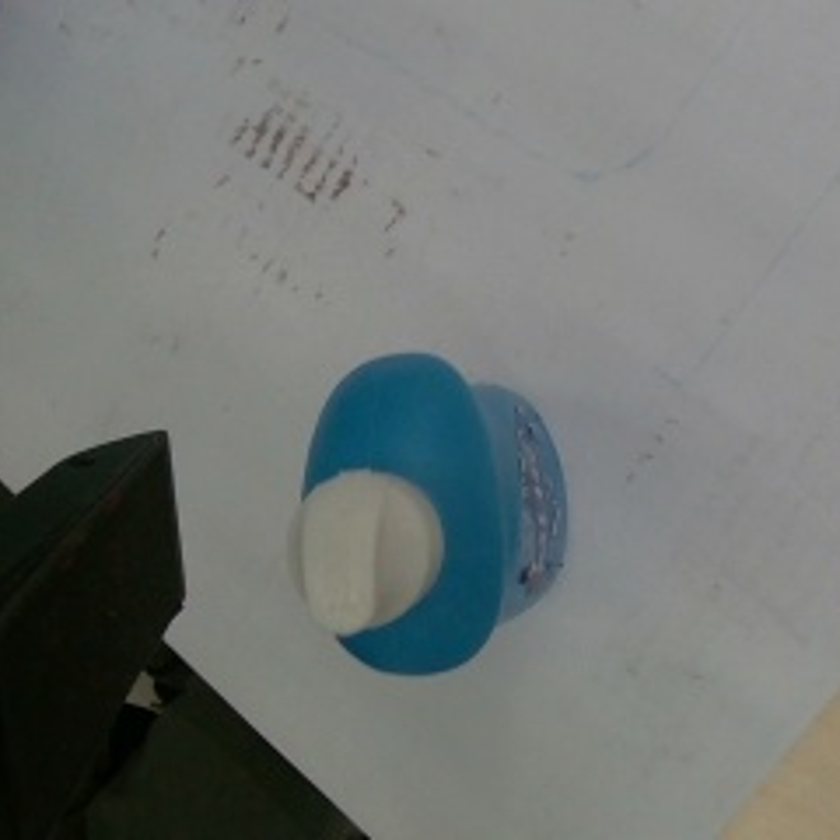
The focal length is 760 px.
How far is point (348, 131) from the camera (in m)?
0.378
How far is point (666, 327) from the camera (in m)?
0.334
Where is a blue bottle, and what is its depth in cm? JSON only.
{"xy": [432, 523], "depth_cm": 17.8}
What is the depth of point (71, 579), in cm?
7.0
